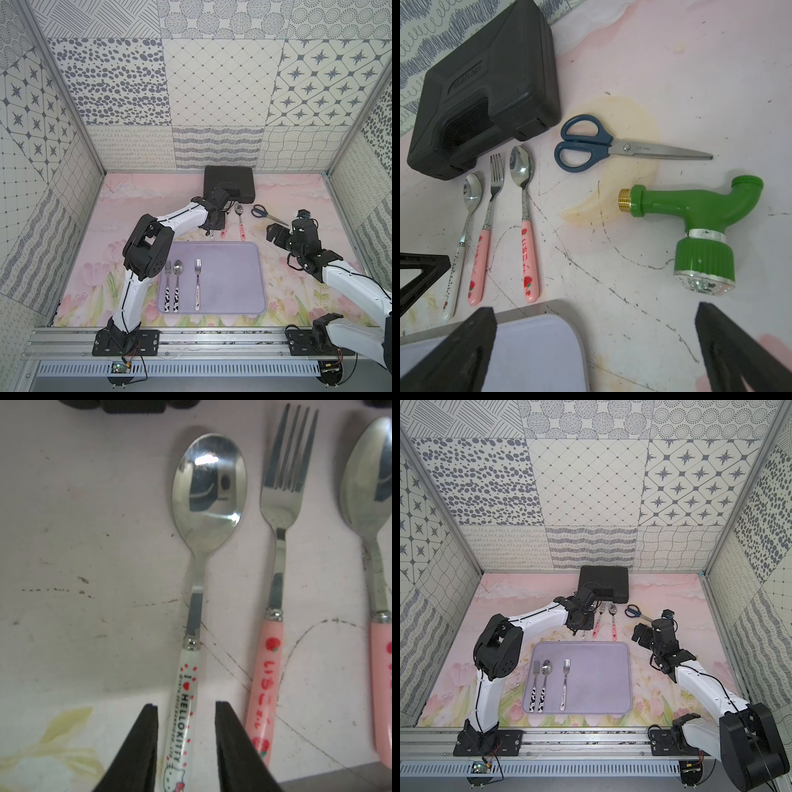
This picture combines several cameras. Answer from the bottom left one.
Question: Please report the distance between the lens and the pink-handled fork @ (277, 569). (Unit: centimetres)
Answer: Somewhere near 12.0 centimetres.

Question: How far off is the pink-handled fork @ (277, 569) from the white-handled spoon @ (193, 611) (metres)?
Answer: Around 0.050 metres.

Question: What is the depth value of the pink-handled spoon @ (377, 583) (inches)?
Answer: Close to 5.0 inches.

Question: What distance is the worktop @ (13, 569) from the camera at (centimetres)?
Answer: The depth is 10.5 centimetres.

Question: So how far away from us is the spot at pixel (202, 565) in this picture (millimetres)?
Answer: About 117 millimetres from the camera.

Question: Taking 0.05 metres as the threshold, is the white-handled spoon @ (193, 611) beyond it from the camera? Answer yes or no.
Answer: Yes

